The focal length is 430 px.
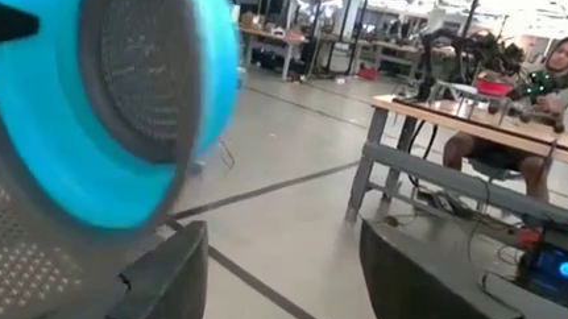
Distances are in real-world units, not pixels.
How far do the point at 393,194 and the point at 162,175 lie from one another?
2.838 m

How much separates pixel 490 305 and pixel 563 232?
99.96 inches

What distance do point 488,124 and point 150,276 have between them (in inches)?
106.59

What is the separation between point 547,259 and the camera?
2075mm

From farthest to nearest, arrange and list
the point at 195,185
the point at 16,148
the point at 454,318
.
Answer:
the point at 195,185 > the point at 16,148 > the point at 454,318

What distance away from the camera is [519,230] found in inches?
98.88

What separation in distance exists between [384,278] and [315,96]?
595.6cm

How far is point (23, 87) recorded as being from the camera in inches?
10.82

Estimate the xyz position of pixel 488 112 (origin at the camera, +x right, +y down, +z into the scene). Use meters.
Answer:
(1.256, -0.290, 2.770)

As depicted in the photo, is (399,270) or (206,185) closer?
(399,270)

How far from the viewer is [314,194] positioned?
3.175 m

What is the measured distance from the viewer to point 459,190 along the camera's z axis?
255.0cm

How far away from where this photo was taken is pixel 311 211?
2890 millimetres

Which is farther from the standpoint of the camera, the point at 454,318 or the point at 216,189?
the point at 216,189

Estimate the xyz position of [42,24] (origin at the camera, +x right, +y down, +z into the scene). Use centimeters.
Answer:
(-15.9, -8.9, 26.6)

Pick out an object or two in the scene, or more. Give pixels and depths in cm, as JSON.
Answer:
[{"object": "desk", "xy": [533, 131], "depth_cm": 252.8}]

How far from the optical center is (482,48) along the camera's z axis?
2878 mm

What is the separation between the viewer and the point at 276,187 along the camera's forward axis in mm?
3126
